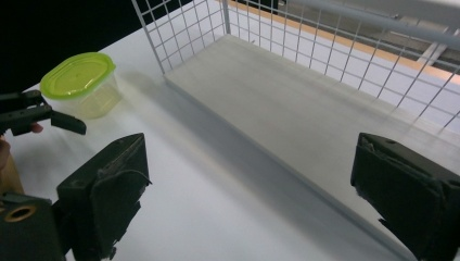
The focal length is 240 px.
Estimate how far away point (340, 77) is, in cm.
35.0
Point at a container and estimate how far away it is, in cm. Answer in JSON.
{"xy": [78, 84], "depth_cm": 32.9}
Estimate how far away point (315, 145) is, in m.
0.273
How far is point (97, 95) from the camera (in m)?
0.343
